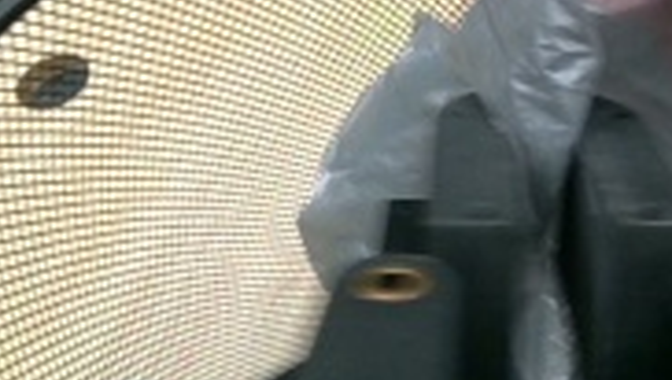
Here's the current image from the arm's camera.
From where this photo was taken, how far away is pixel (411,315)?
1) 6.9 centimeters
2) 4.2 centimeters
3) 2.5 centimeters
1
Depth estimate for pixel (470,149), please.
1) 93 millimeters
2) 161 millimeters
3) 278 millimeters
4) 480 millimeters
1
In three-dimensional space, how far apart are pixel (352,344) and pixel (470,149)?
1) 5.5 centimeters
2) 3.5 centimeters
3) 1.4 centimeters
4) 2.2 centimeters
2
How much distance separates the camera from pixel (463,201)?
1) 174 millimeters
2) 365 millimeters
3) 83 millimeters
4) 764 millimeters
3
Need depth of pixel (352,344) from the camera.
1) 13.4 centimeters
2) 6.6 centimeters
2
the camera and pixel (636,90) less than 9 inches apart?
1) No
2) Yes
2
